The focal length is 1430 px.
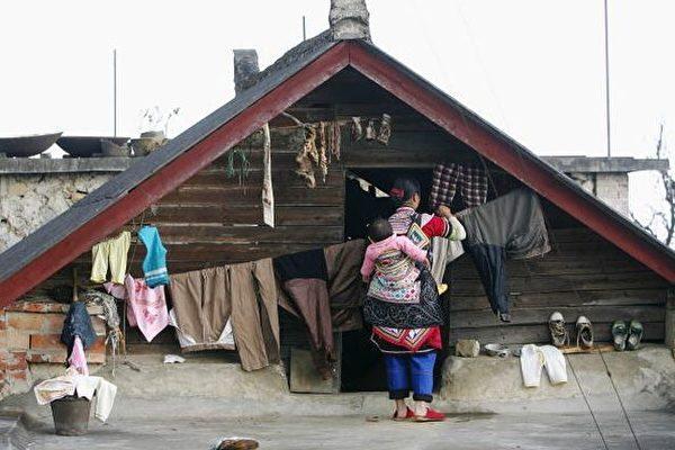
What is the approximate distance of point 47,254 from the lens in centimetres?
1137

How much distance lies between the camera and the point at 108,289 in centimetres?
1231

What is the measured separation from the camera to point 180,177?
1166cm

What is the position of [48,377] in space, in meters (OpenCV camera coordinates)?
(-2.45, 1.29, 12.13)

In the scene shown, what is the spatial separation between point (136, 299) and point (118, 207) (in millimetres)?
1154

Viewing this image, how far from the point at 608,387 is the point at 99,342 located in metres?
4.42

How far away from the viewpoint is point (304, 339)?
506 inches

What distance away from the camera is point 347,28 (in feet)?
38.3

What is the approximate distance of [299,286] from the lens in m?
12.4

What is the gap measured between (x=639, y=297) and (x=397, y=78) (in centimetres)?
317

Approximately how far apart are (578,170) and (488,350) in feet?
17.0

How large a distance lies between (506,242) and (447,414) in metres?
1.57

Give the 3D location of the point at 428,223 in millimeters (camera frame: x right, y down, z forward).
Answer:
(743, -14, 11734)

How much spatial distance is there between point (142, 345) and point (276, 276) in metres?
1.33

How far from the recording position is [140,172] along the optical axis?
12.3m

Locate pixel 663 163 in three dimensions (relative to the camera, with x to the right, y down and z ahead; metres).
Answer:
(4.00, -0.75, 17.55)

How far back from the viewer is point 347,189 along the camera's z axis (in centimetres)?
1644

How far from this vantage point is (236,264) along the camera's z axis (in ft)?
41.5
